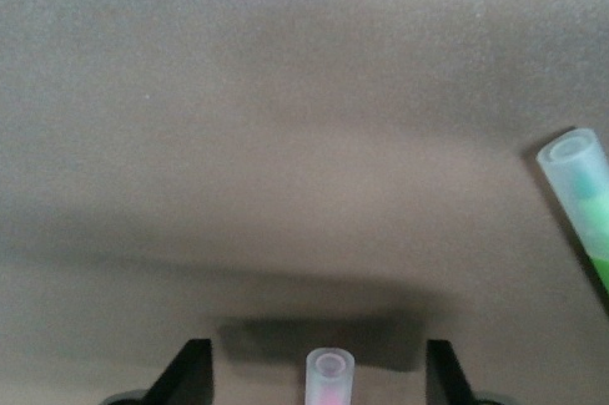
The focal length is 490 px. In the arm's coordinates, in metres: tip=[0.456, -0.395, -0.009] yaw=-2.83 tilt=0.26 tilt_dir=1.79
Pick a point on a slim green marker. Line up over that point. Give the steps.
Slim green marker: at (574, 163)
Spot straight below the gripper: (319, 379)
Offset right in the image ≈ 0.070 m
Offset up in the image ≈ 0.078 m
Image right, in the arm's axes = (cos(yaw), sin(yaw)) = (cos(-2.83), sin(-2.83)) = (-0.952, -0.307)
Image up, in the arm's axes = (-sin(yaw), cos(yaw)) = (0.307, -0.952)
Move = offset right · image right + offset up · image up = 0.070 · (-0.952, -0.307) + 0.078 · (0.307, -0.952) = (-0.043, -0.096) m
New position = tip + move = (0.456, -0.395) + (-0.043, -0.096) = (0.413, -0.491) m
Length of the move = √((-0.043)² + (-0.096)²) = 0.105 m
Already lined up (within 0.02 m)? 0.105 ≥ 0.02, so no
